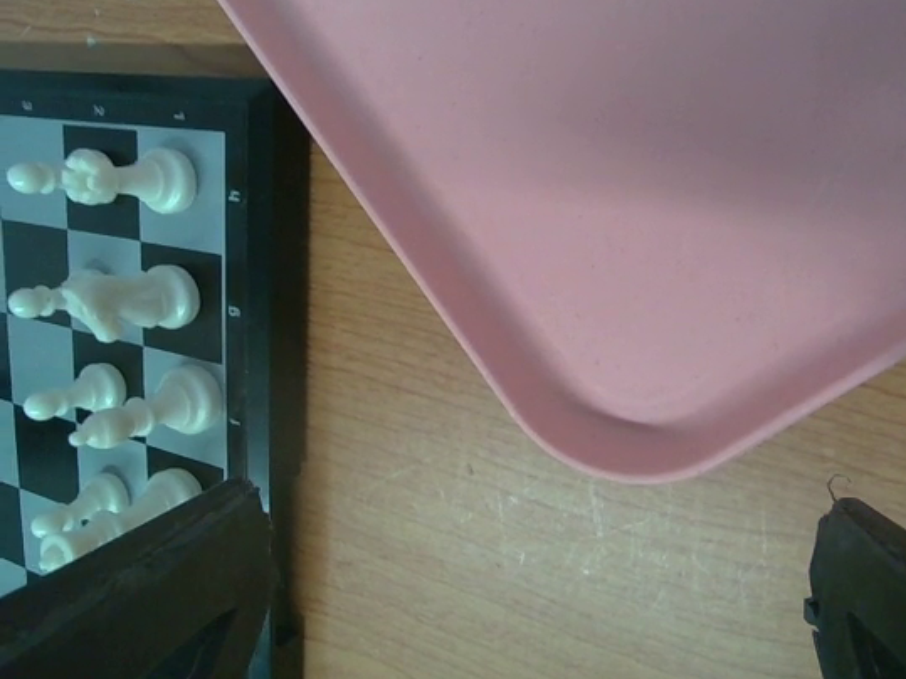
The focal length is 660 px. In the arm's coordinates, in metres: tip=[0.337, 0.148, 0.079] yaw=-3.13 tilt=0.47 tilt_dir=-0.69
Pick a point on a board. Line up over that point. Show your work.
Board: pixel (237, 241)
Going straight down, the gripper lands at: (648, 399)
Gap right in the picture ≈ -0.109 m
Gap up in the picture ≈ 0.034 m
Picture right, in the arm's axes = (cos(yaw), sin(yaw)) = (cos(-3.13), sin(-3.13)) = (-1.000, -0.012)
Picture up, in the arm's axes = (-sin(yaw), cos(yaw)) = (0.012, -1.000)
Move = gap right * picture right + gap up * picture up = -0.109 * (-1.000, -0.012) + 0.034 * (0.012, -1.000) = (0.109, -0.033) m
New position = tip + move = (0.337, 0.148) + (0.109, -0.033) = (0.446, 0.115) m
Distance to move = sqrt(0.109^2 + (-0.033)^2) = 0.114 m
Lined up before the move (within 0.02 m)? 0.114 >= 0.02, so no
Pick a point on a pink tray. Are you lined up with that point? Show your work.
Pink tray: pixel (700, 152)
Going straight down, the gripper lands at: (648, 399)
Gap right in the picture ≈ 0.010 m
Gap up in the picture ≈ 0.057 m
Picture right, in the arm's axes = (cos(yaw), sin(yaw)) = (cos(-3.13), sin(-3.13)) = (-1.000, -0.012)
Picture up, in the arm's axes = (-sin(yaw), cos(yaw)) = (0.012, -1.000)
Move = gap right * picture right + gap up * picture up = 0.010 * (-1.000, -0.012) + 0.057 * (0.012, -1.000) = (-0.009, -0.057) m
New position = tip + move = (0.337, 0.148) + (-0.009, -0.057) = (0.328, 0.091) m
Distance to move = sqrt((-0.009)^2 + (-0.057)^2) = 0.058 m
Lined up (within 0.02 m)? 0.058 >= 0.02, so no
